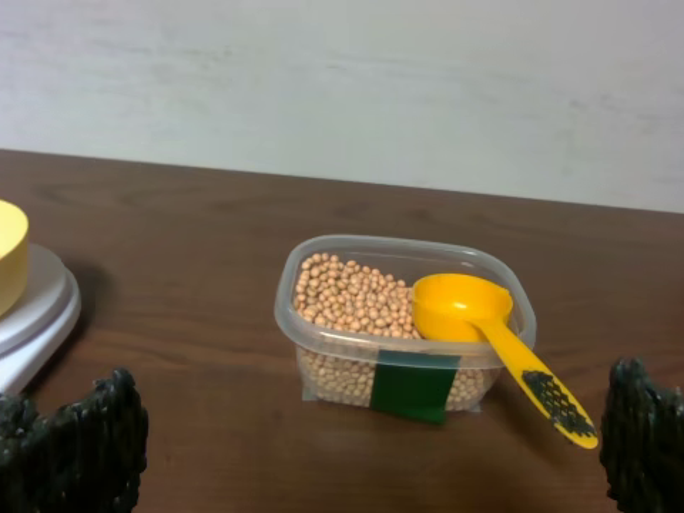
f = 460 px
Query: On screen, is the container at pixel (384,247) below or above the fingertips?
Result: Above
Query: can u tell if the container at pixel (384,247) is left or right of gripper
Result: Right
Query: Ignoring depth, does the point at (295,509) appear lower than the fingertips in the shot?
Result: Yes
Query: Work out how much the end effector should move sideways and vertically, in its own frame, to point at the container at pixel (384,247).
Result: 1.3 centimetres to the right, then 6.8 centimetres down
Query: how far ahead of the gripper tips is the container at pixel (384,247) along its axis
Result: 24.5 centimetres
